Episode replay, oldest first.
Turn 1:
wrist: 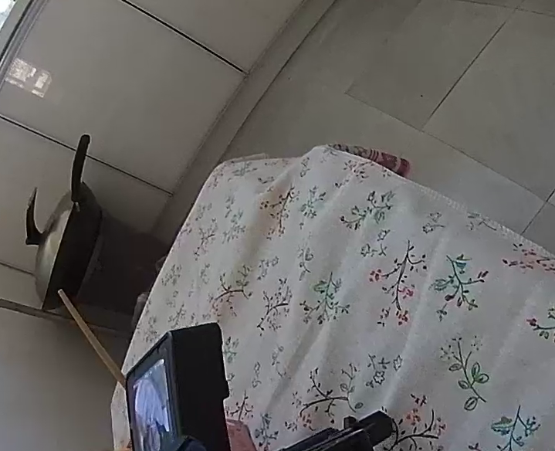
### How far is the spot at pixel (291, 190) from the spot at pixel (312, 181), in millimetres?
36 mm

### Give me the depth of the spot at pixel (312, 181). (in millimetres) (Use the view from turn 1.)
480 mm

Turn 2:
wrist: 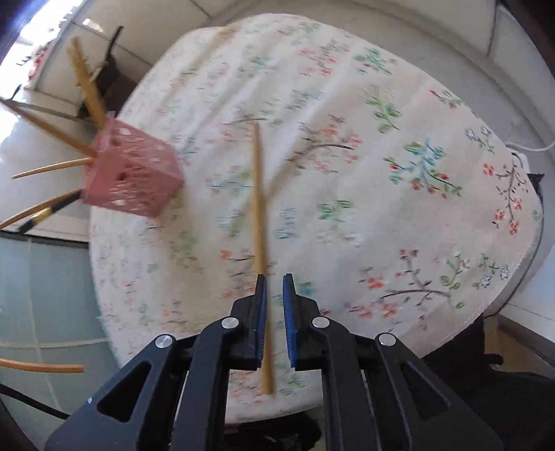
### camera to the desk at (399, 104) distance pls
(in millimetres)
123 mm

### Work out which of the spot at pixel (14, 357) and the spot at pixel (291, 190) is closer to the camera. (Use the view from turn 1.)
the spot at pixel (291, 190)

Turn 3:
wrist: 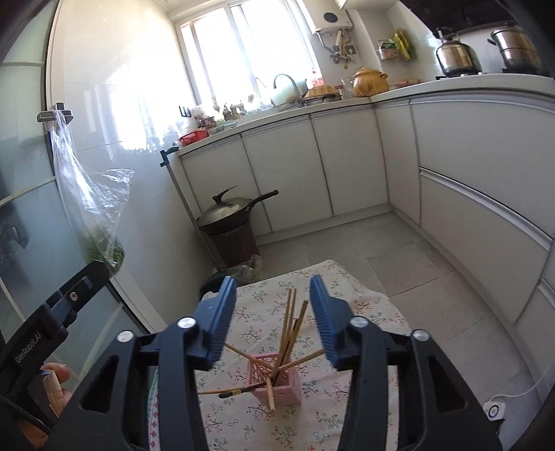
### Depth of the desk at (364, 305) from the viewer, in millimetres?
473 mm

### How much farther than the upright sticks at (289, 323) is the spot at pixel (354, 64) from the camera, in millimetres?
981 mm

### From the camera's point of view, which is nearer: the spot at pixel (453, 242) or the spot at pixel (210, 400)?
the spot at pixel (210, 400)

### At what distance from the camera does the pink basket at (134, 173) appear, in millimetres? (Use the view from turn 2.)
168 mm

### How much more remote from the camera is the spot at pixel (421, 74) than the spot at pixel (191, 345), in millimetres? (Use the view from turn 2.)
42 mm

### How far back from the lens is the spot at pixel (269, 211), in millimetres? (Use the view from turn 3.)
1331 mm

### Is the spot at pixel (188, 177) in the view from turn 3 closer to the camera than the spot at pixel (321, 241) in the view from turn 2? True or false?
false

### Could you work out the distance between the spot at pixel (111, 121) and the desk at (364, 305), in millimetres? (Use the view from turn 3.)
1083 mm

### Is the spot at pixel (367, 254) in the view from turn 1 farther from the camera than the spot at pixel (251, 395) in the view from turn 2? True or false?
true

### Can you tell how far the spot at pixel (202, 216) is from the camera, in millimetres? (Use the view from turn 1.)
654 mm

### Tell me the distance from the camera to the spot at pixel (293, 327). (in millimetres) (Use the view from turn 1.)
404 mm

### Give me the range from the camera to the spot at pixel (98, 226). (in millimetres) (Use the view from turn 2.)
348 mm

